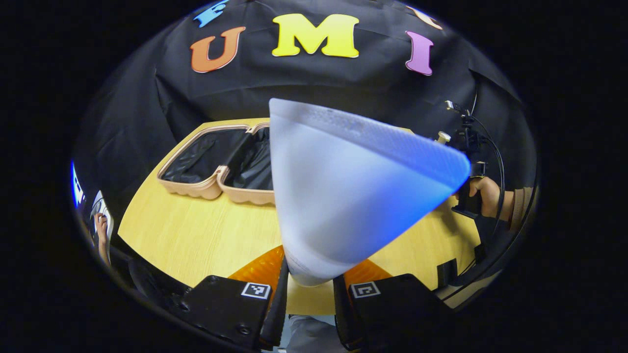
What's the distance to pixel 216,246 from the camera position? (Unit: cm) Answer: around 22.2 centimeters
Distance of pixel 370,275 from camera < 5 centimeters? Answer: no
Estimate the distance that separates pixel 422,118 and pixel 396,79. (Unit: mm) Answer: around 246 millimeters
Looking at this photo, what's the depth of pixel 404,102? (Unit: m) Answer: around 0.526 meters
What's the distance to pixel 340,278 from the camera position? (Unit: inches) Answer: around 3.1 inches
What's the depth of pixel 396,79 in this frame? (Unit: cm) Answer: around 44.5 centimeters
